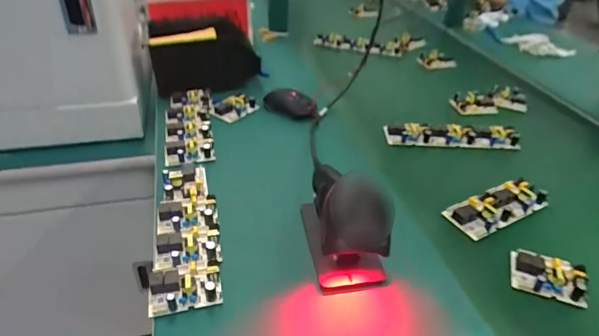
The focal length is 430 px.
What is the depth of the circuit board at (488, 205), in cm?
62.9
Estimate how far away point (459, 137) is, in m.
0.784
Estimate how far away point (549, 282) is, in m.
0.515
